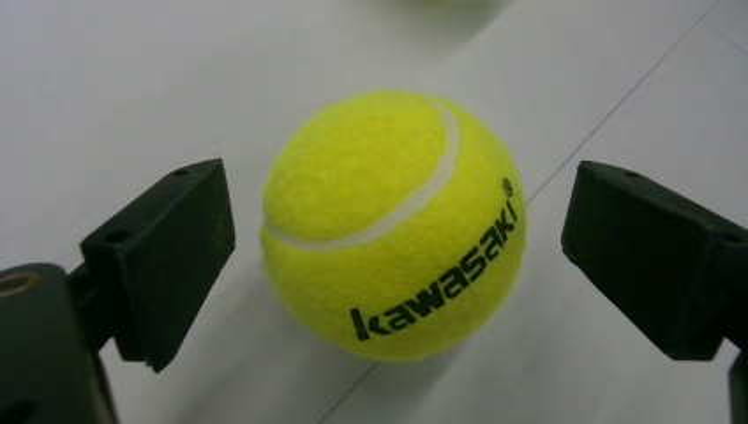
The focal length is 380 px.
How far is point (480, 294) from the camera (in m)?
0.077
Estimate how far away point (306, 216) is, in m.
0.076
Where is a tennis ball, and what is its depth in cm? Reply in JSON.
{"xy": [394, 234], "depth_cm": 7.1}
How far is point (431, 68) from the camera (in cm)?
15.7
